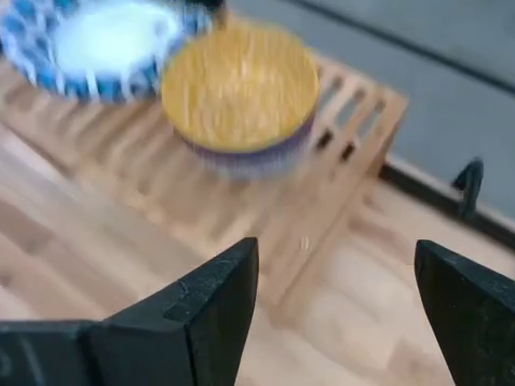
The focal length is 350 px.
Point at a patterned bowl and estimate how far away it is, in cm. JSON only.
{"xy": [241, 80], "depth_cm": 27.7}
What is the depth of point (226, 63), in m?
0.279
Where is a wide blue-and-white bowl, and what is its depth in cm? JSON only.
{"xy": [35, 15], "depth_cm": 33.9}
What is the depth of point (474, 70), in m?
1.879
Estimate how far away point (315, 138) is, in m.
0.347
